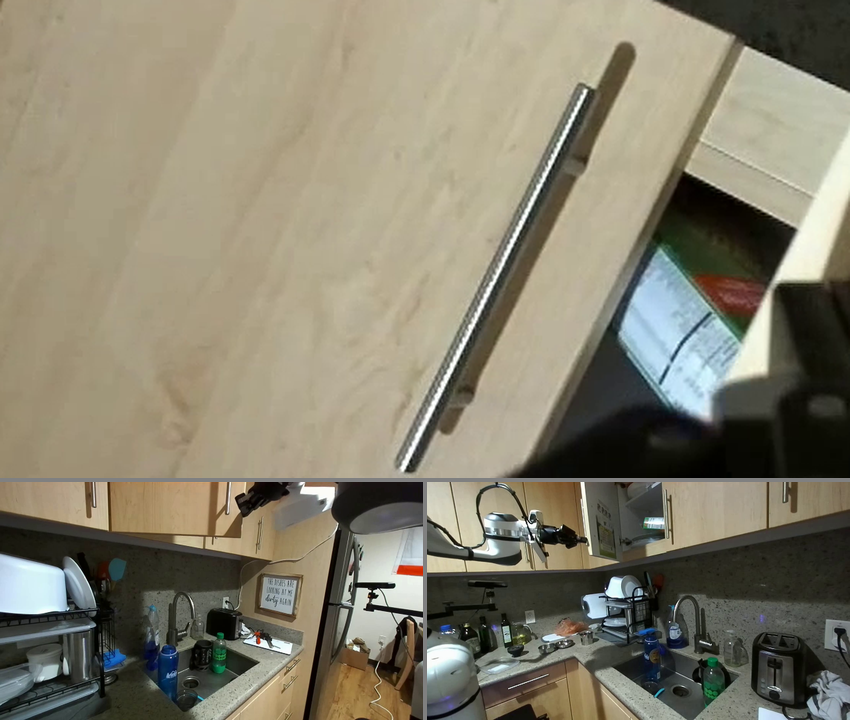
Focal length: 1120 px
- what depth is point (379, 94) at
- ~58.8 cm
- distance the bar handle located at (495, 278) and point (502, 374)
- ~4.9 cm
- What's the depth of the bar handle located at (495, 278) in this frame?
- ~53.9 cm
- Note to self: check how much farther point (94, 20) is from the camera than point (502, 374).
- ~14.9 cm
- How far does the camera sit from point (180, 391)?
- ~64.3 cm
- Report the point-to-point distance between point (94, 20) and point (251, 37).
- ~11.9 cm
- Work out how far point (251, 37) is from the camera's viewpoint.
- ~63.3 cm
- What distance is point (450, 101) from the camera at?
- ~56.7 cm
